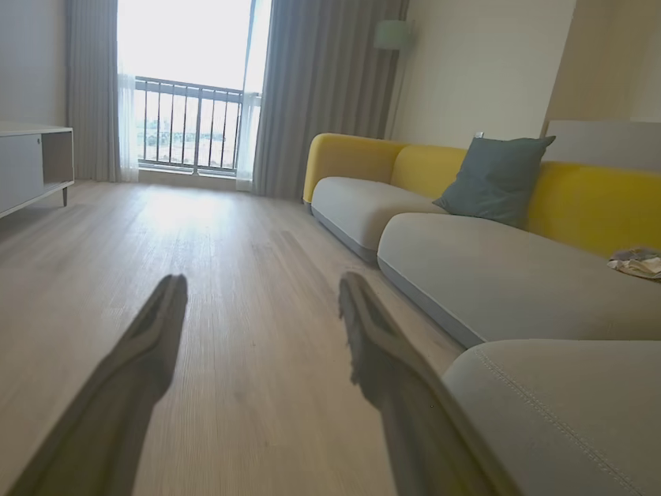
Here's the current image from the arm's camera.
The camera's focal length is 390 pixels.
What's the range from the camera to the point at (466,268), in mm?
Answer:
approximately 1319 millimetres
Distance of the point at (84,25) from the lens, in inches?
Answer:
approximately 105.1 inches
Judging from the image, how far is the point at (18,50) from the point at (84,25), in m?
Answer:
approximately 0.889 metres
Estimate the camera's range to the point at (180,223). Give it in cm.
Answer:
approximately 224.8 centimetres
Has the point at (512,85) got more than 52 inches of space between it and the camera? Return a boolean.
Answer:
true
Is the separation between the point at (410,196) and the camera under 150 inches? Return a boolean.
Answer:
true
